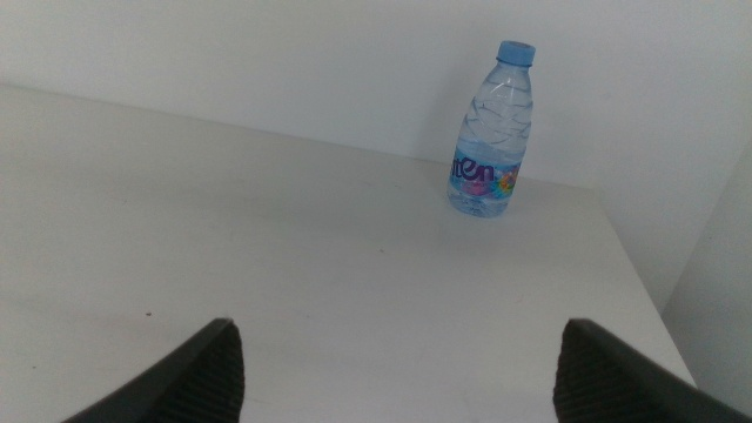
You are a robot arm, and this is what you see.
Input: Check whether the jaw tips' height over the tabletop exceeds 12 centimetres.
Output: Yep
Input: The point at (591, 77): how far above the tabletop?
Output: Its height is 13.1 centimetres.
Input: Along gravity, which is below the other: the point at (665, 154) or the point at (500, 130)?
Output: The point at (665, 154) is lower.
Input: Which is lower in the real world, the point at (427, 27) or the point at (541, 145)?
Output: The point at (541, 145) is lower.
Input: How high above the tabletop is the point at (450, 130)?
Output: It's 4.2 centimetres up.
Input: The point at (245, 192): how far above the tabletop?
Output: Its height is 0.0 centimetres.
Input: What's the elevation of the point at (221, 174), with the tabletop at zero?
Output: It's 0.0 centimetres up.
